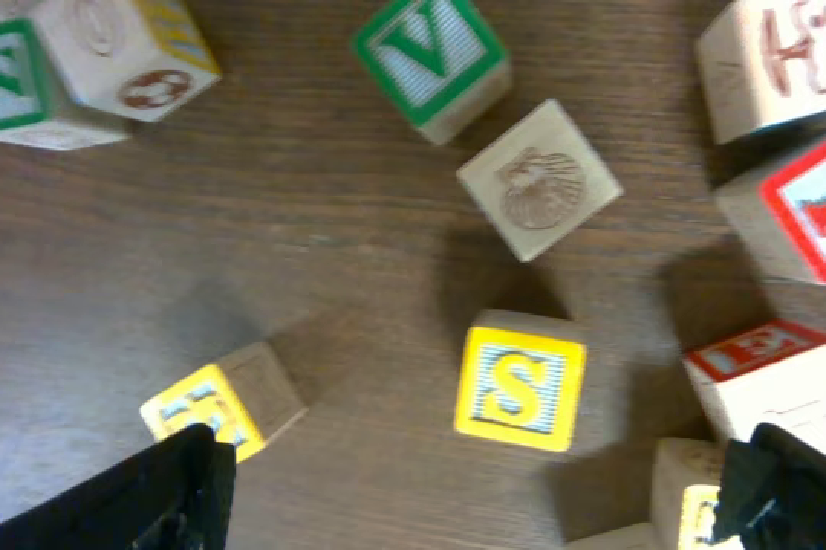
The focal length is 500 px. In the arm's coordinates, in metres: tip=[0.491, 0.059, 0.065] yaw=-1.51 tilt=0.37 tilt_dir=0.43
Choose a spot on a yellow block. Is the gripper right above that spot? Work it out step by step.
Yellow block: at (522, 367)
Spot straight below the gripper: (472, 387)
Gap right in the picture ≈ 0.013 m
Gap up in the picture ≈ 0.006 m
Picture right, in the arm's axes = (cos(yaw), sin(yaw)) = (cos(-1.51), sin(-1.51)) = (0.061, -0.998)
Picture up, in the arm's axes = (-sin(yaw), cos(yaw)) = (0.998, 0.061)
Move = gap right × picture right + gap up × picture up = 0.013 × (0.061, -0.998) + 0.006 × (0.998, 0.061) = (0.007, -0.013) m
New position = tip + move = (0.491, 0.059) + (0.007, -0.013) = (0.498, 0.046) m
Length of the move = √(0.007² + (-0.013)²) = 0.015 m
Lined up (within 0.02 m)? 0.015 < 0.02, so yes
